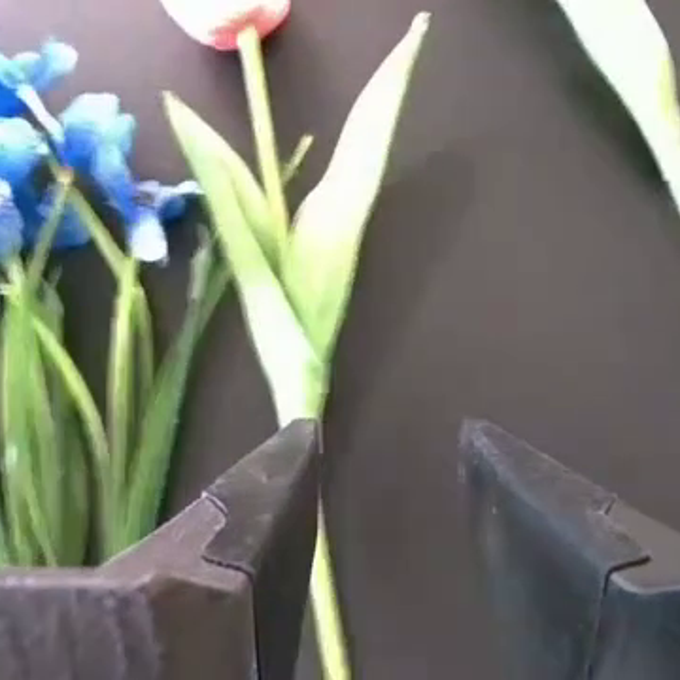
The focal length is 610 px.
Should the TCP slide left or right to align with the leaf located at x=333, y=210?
Left.
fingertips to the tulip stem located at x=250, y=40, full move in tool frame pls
Left 3.4 cm, then up 7.6 cm, then forward 8.4 cm.
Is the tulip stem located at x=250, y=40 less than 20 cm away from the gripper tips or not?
Yes.
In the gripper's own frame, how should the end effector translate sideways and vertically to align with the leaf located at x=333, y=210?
Left 1.2 cm, then up 3.5 cm.
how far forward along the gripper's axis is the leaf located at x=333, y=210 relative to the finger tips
About 5.4 cm.
